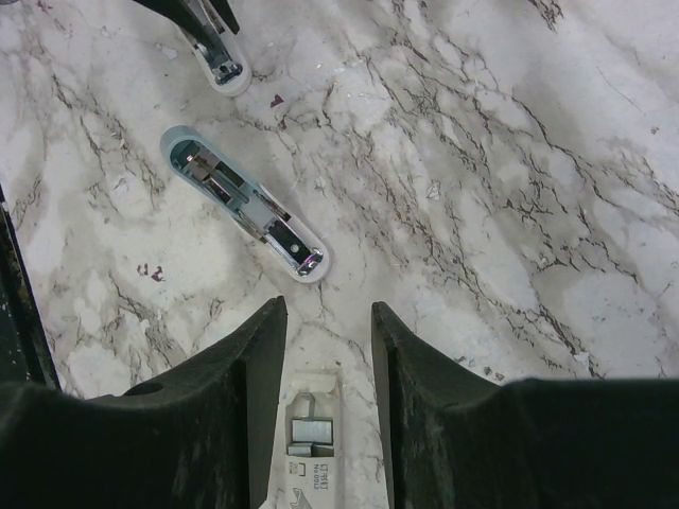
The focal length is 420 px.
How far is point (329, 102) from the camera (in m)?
0.260
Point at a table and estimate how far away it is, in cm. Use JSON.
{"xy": [509, 212], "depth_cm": 23.8}
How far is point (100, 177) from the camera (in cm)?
28.4
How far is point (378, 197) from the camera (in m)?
0.251
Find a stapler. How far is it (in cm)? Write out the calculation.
Pixel: (239, 202)
Edge pixels: (166, 132), (326, 274)
Size in pixels = √((326 - 166)² + (274 - 132)²) = 214 px
Actual size ≈ 11.4 cm
Depth = focal length · actual size / size in pixels = 420 · 11.4 / 214 = 22.4 cm
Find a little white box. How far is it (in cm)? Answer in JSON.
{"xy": [310, 472], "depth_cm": 22.6}
